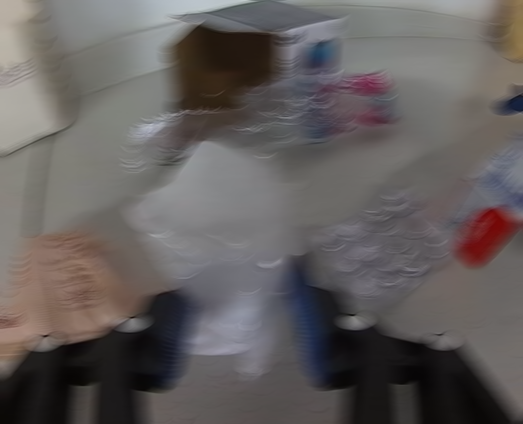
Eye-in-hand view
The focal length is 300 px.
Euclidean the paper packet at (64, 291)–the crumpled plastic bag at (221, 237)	74 millimetres
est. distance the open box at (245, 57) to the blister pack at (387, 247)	151 millimetres
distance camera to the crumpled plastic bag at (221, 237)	95 millimetres
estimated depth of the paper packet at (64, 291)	103 millimetres
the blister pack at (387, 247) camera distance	164 millimetres
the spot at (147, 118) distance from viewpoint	245 millimetres
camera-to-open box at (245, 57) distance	183 millimetres
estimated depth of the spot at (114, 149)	219 millimetres
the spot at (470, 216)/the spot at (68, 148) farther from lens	the spot at (68, 148)
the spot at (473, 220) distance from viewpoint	141 millimetres
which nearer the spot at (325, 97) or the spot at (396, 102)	the spot at (325, 97)
